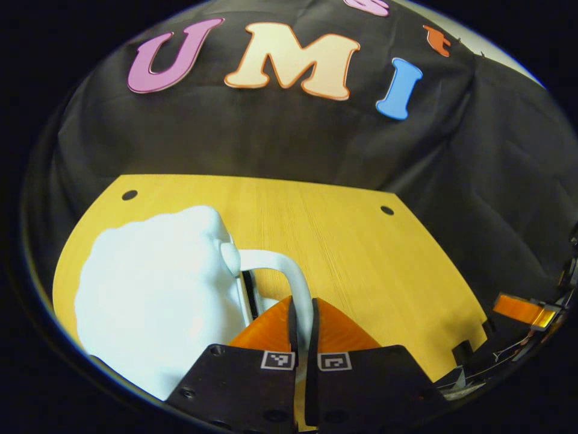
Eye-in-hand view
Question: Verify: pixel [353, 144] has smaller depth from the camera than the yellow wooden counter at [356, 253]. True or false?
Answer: False

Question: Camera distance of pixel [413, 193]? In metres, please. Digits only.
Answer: 0.706

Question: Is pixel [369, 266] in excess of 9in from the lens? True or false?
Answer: True

